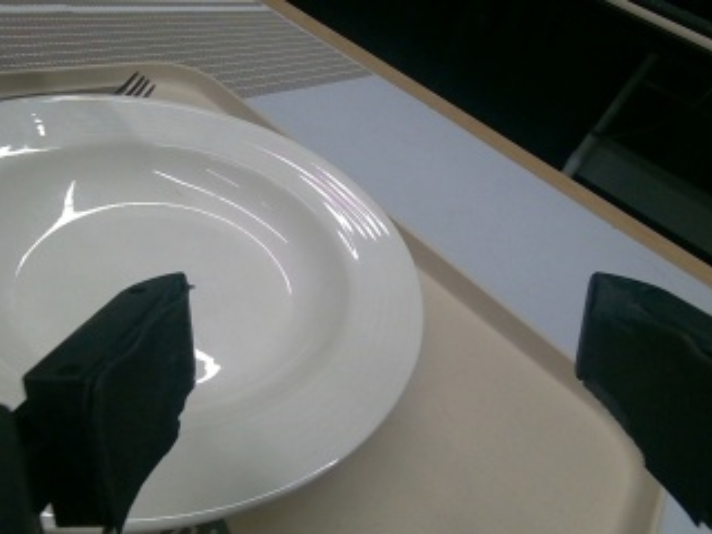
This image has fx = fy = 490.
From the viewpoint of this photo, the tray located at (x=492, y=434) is twenty-one centimetres away.
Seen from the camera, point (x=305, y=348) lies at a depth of twenty centimetres.
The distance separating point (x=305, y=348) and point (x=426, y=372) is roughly six centimetres.
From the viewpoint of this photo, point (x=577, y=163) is one hundred sixty-six centimetres away.
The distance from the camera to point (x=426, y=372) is twenty-two centimetres.
